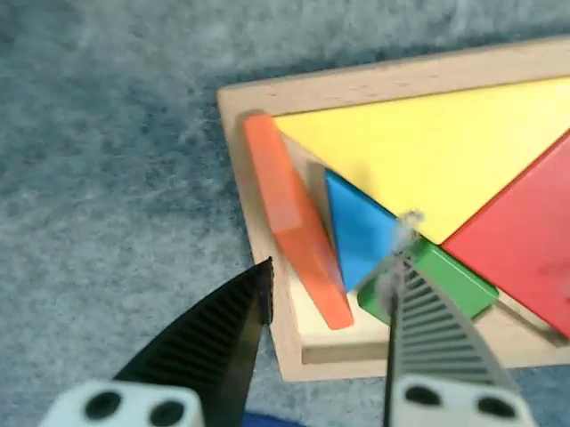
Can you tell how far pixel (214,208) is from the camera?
14.2 centimetres.

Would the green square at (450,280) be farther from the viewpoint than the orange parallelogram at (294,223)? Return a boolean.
True

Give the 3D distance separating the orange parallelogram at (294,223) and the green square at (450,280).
6.3 centimetres.

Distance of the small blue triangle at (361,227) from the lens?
13.1 centimetres.

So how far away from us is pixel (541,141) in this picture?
11.6 centimetres.

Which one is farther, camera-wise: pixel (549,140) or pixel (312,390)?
Pixel (312,390).

